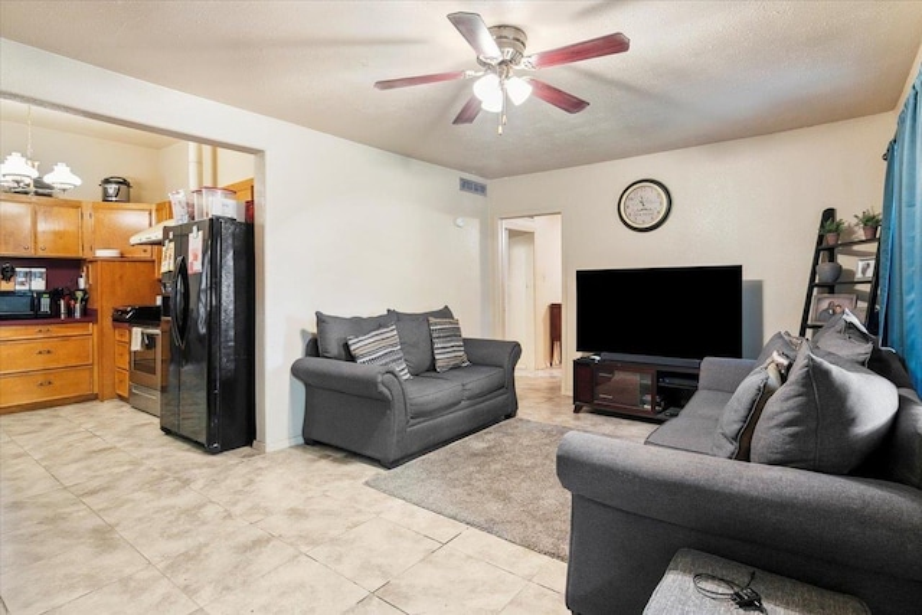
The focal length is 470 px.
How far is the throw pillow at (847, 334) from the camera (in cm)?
221.3
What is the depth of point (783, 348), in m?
2.73
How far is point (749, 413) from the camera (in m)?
1.67
